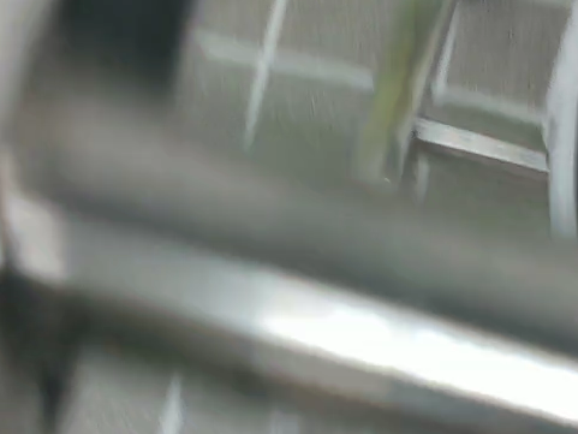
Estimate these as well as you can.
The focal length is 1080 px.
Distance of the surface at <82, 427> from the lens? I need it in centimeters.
roughly 25.7 cm
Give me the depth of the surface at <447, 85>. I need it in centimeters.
roughly 29.8 cm
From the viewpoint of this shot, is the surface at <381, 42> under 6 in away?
no
